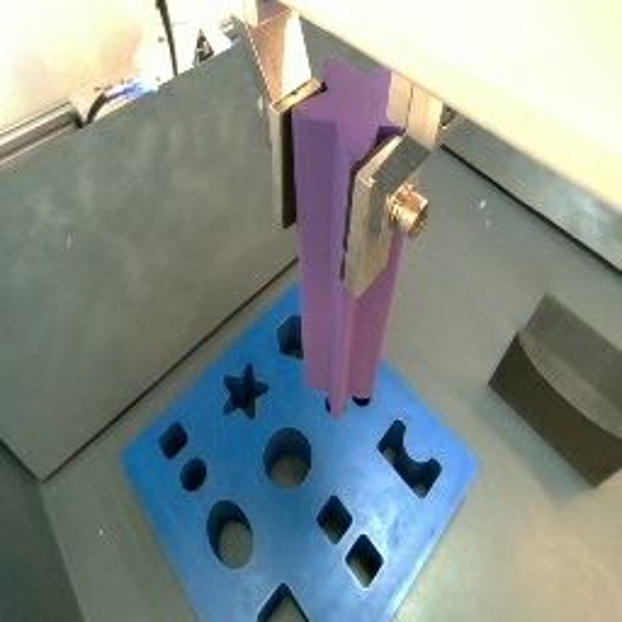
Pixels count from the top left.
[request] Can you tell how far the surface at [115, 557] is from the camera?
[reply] 346 millimeters
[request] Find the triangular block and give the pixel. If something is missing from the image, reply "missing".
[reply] missing
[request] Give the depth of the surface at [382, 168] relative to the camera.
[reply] 114 millimeters
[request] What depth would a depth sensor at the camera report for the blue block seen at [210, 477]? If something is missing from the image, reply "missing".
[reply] 329 millimeters
